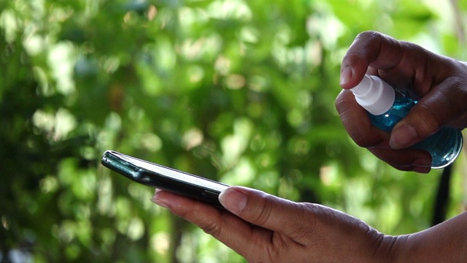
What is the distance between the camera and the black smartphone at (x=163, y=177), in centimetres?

~71.7 centimetres

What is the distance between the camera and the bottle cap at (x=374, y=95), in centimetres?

~79.4 centimetres

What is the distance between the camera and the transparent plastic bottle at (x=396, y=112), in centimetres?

~82.1 centimetres

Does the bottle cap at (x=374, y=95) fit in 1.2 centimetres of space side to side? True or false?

False

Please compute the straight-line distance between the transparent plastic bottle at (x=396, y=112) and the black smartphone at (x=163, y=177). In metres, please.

~0.203 metres

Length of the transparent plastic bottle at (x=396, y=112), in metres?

~0.093 metres

